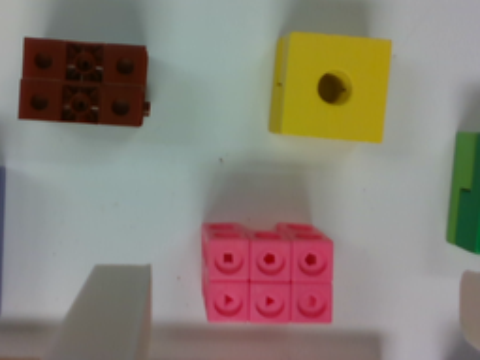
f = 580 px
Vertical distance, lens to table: 308 mm
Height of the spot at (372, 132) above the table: 29 mm
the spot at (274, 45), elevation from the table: 0 mm
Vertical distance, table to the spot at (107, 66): 38 mm
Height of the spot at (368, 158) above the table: 0 mm
